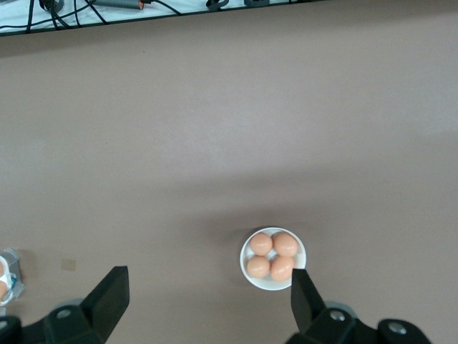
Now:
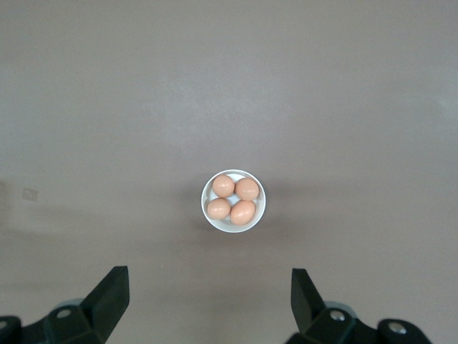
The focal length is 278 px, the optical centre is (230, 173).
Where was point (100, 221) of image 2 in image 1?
[139, 286]
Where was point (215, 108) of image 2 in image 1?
[245, 165]
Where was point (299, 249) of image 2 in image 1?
[342, 297]
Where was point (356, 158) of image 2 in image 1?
[392, 201]
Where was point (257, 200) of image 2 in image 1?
[297, 254]
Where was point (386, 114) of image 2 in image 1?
[419, 154]
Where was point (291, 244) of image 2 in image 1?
[333, 294]
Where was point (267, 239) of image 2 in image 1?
hidden
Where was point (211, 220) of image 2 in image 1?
[251, 278]
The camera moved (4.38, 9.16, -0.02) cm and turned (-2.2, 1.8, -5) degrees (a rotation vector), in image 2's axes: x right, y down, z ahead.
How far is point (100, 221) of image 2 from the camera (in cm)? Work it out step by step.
Match in image 1: (139, 286)
Lens distortion: small
Without the rotation = (139, 286) rotated by (2.2, -1.8, 5) degrees = (122, 266)
Disparity in y = 266 - 221 = 45 px
Pixels from centre = 266 - 173 = 93 px
Depth = (focal length * move down - pixels from centre * move ahead) / disparity = (278 * 9.16 - 93 * (-0.02)) / 45 = (2546.48 - (-1.86)) / 45 = 2548.34 / 45 = 56.6 cm
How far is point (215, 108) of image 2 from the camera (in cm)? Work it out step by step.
Match in image 1: (245, 165)
Lens distortion: small
Without the rotation = (245, 165) rotated by (2.2, -1.8, 5) degrees = (237, 155)
Disparity in y = 155 - 108 = 47 px
Pixels from centre = 155 - 173 = -18 px
Depth = (focal length * move down - pixels from centre * move ahead) / disparity = (278 * 9.16 - (-18) * (-0.02)) / 47 = (2546.48 - 0.36) / 47 = 2546.12 / 47 = 54.2 cm
